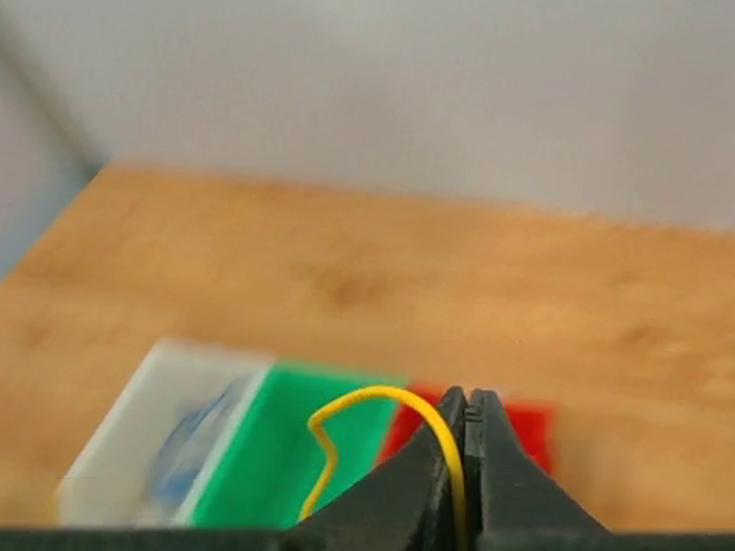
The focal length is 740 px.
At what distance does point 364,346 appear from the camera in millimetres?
726

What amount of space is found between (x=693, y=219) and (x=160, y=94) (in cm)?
62.3

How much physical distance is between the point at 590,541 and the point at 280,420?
616 mm

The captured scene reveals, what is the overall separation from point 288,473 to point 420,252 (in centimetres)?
27.0

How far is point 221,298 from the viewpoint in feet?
2.700

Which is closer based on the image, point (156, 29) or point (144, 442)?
point (144, 442)

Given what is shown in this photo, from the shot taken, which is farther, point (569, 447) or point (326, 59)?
point (326, 59)

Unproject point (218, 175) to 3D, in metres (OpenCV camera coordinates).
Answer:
(-0.179, -0.124, 0.973)

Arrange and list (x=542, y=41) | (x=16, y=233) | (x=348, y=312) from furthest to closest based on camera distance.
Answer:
1. (x=16, y=233)
2. (x=348, y=312)
3. (x=542, y=41)

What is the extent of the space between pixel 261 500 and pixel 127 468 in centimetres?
12.3

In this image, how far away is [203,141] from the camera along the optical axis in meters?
0.955

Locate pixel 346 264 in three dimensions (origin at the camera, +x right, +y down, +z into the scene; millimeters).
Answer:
(-18, -11, 808)

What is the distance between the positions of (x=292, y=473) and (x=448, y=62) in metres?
0.402

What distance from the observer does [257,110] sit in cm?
86.9

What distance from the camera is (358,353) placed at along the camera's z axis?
2.367 ft

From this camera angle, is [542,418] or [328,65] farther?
[328,65]

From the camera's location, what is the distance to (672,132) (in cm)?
64.8

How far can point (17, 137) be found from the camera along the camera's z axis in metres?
0.986

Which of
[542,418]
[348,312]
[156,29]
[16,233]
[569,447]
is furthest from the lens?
[16,233]

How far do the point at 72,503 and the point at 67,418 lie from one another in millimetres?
166

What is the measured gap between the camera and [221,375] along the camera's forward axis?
26.30 inches

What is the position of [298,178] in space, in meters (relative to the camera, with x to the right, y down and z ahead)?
(-0.078, -0.116, 0.929)

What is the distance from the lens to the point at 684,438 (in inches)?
22.30
